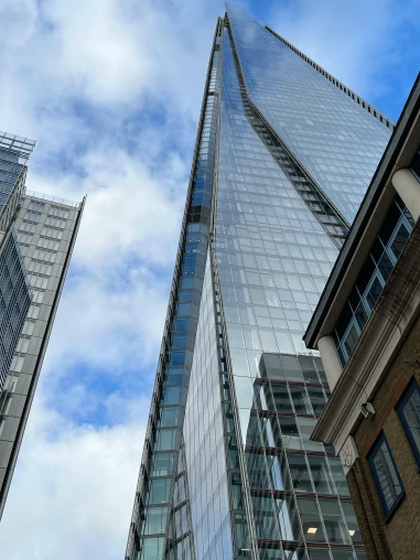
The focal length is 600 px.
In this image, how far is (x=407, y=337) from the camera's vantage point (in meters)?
14.3

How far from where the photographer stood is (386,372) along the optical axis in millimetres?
15051

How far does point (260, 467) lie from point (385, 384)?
19098mm

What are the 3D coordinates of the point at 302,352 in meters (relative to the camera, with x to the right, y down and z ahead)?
(6.21, 4.79, 40.60)

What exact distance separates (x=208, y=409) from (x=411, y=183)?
3216 centimetres

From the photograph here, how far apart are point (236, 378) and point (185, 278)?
41524 mm

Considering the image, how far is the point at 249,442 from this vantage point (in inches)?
1363

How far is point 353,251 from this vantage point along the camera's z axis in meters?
17.4

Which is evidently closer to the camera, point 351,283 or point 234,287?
point 351,283

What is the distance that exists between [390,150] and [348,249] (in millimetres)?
3099

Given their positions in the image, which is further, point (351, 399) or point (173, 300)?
point (173, 300)

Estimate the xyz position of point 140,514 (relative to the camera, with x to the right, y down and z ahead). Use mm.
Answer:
(-6757, 22764, 60371)

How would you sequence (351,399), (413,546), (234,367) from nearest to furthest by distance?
(413,546) → (351,399) → (234,367)

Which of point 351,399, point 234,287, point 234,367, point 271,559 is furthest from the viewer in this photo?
point 234,287

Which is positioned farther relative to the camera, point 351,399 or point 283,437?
point 283,437

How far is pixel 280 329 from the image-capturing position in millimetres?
43532

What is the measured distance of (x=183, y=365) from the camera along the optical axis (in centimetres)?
7058

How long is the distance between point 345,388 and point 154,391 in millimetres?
59404

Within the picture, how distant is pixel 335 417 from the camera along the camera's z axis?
16991 mm

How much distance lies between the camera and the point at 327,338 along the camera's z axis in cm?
1919

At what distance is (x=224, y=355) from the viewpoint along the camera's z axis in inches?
1667

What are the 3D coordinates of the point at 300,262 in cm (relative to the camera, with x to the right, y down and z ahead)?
(824, -159, 5466)

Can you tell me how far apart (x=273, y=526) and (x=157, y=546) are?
97.3 ft
